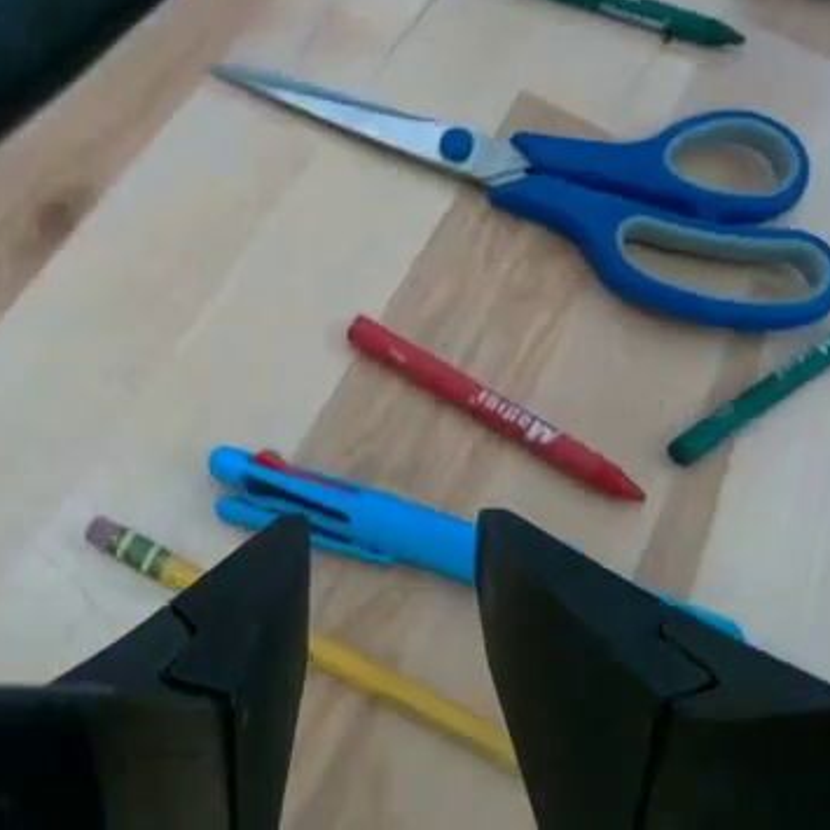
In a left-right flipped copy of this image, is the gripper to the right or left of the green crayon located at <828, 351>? right
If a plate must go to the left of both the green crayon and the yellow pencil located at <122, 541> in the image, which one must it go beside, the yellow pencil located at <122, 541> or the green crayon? the yellow pencil
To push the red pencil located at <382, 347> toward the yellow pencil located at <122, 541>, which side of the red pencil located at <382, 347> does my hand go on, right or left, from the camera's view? right
